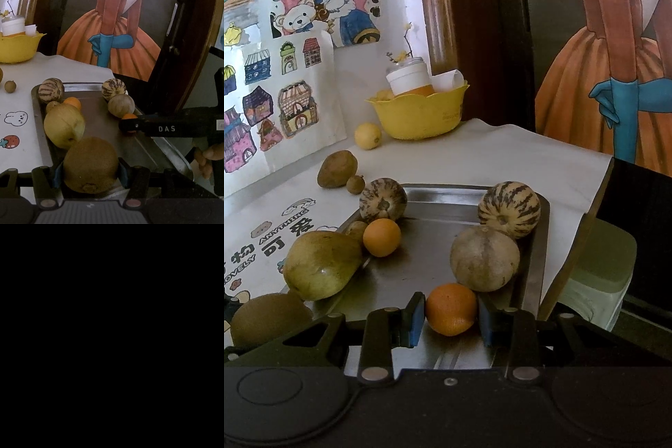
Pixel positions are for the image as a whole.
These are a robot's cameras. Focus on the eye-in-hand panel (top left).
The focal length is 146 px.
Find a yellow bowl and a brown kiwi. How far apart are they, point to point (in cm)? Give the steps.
Yellow bowl: pixel (12, 47), depth ≈ 34.8 cm
Brown kiwi: pixel (90, 164), depth ≈ 11.7 cm
Difference in the image plane ≈ 35.5 cm
Depth difference = 34.8 − 11.7 = 23.1 cm
Straight-line distance = √(difference in the image plane² + depth difference²) = √(35.5² + 23.1²) = 42.4 cm
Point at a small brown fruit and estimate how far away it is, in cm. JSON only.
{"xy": [10, 86], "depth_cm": 26.2}
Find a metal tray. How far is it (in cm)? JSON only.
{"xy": [101, 125], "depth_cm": 25.2}
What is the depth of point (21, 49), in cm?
37.1
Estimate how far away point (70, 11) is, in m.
0.586
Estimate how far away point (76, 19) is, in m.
0.619
